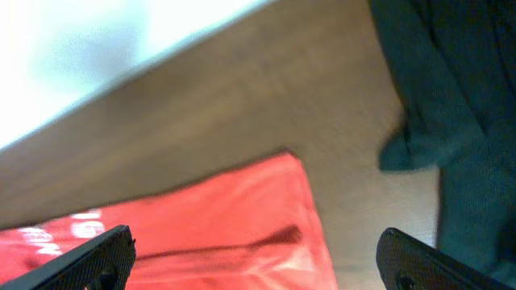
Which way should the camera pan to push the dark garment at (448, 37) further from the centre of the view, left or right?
left

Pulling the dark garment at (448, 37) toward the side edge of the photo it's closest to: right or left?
right

